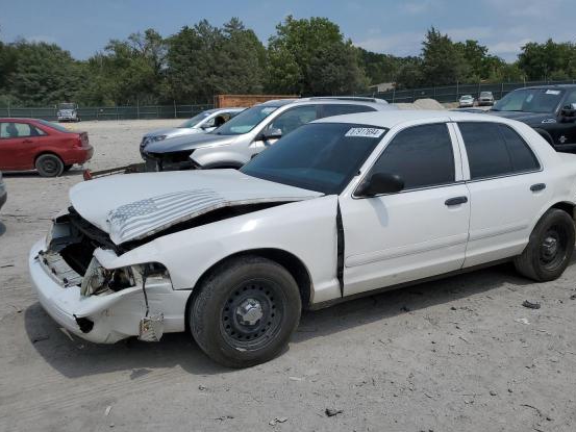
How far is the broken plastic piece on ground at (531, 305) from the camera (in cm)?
509.8
